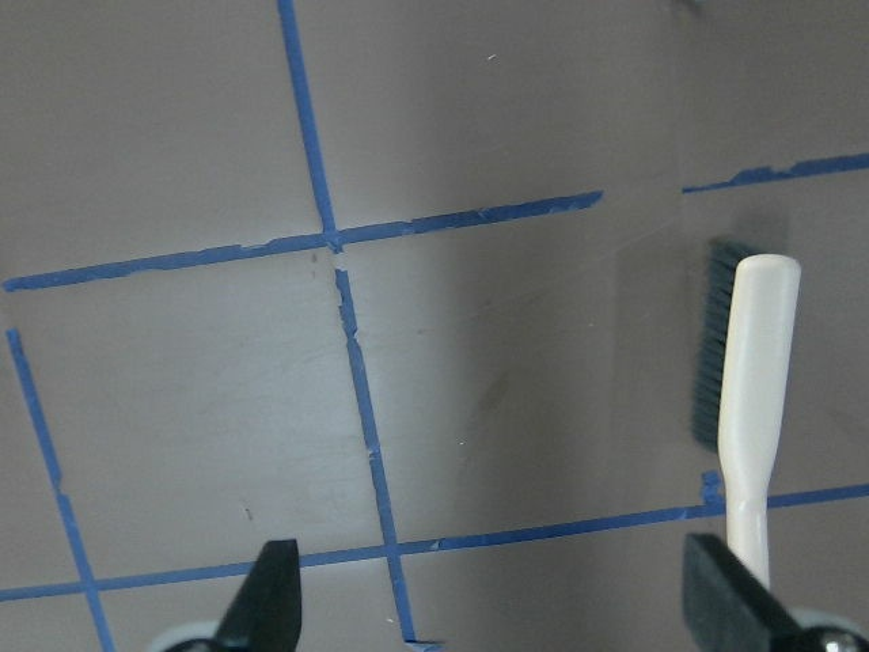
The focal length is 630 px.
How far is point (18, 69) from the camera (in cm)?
41.1
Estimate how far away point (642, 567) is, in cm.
47.9
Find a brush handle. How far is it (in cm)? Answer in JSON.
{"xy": [767, 279], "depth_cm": 37.5}
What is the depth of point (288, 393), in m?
0.455
